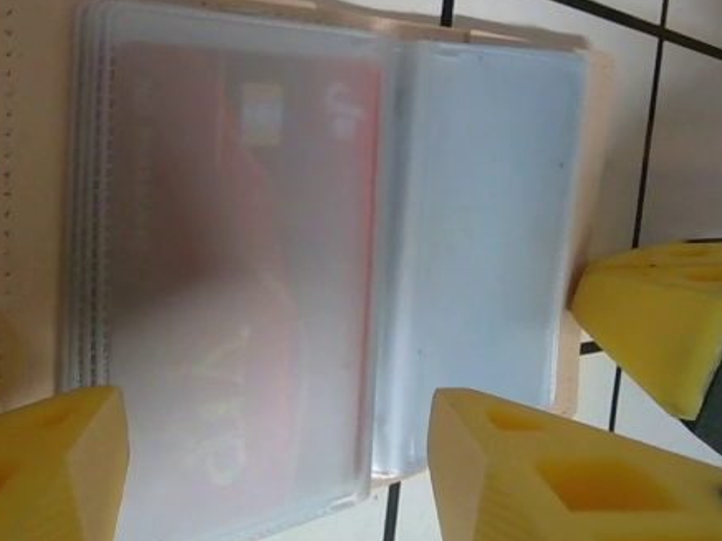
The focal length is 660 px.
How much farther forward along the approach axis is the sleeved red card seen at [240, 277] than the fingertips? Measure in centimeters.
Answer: The gripper's remaining advance to be level with the sleeved red card seen at [240, 277] is 2.8 cm.
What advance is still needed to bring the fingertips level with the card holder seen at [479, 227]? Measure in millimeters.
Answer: Along the gripper's pointing direction, the card holder seen at [479, 227] lies ahead of the fingertips by 62 mm.
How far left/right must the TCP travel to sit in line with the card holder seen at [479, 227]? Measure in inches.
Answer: Laterally, the card holder seen at [479, 227] lies away from the gripper tips by 1.8 in to the right.
